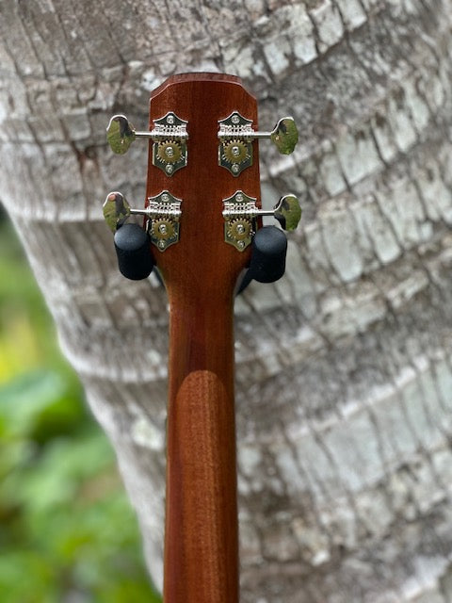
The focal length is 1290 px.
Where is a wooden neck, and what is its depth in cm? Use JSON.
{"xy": [201, 455], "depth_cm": 73.0}
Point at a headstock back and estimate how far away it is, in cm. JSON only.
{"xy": [201, 183], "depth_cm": 70.5}
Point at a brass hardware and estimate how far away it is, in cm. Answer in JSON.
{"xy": [160, 138], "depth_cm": 69.7}
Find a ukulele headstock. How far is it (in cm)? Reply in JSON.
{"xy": [198, 185], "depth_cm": 70.5}
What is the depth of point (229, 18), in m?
0.723
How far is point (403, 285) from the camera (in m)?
0.803
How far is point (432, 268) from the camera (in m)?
0.809
